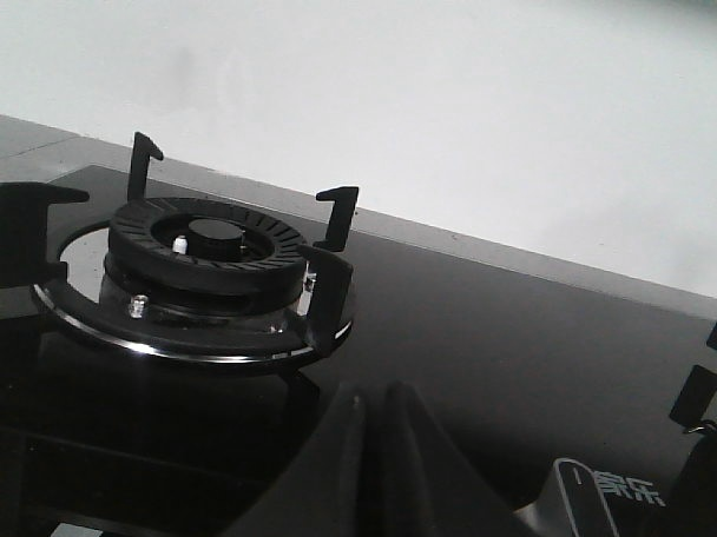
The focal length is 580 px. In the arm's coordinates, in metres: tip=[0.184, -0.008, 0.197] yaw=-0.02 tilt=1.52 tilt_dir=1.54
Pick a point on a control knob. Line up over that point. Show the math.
Control knob: at (584, 518)
Where the gripper would land: below the picture
Error right in the picture ≈ 0.080 m
Error up in the picture ≈ 0.042 m
Picture right, in the arm's axes = (cos(yaw), sin(yaw)) = (cos(-0.02), sin(-0.02)) = (1.000, -0.020)
Picture up, in the arm's axes = (-sin(yaw), cos(yaw)) = (0.020, 1.000)
Move = error right × picture right + error up × picture up = 0.080 × (1.000, -0.020) + 0.042 × (0.020, 1.000) = (0.081, 0.040) m
Goal = tip + move = (0.184, -0.008) + (0.081, 0.040) = (0.265, 0.032) m
Distance to move = √(0.081² + 0.040²) = 0.090 m
Lined up before the move (within 0.02 m)? 0.090 ≥ 0.02, so no
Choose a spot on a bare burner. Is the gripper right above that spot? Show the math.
Bare burner: at (195, 253)
Where the gripper would land: below the picture
Error right in the picture ≈ -0.085 m
Error up in the picture ≈ 0.206 m
Picture right, in the arm's axes = (cos(yaw), sin(yaw)) = (cos(-0.02), sin(-0.02)) = (1.000, -0.020)
Picture up, in the arm's axes = (-sin(yaw), cos(yaw)) = (0.020, 1.000)
Move = error right × picture right + error up × picture up = -0.085 × (1.000, -0.020) + 0.206 × (0.020, 1.000) = (-0.081, 0.208) m
Goal = tip + move = (0.184, -0.008) + (-0.081, 0.208) = (0.103, 0.200) m
Distance to move = √((-0.081)² + 0.208²) = 0.223 m
Lined up (within 0.02 m)? 0.223 ≥ 0.02, so no
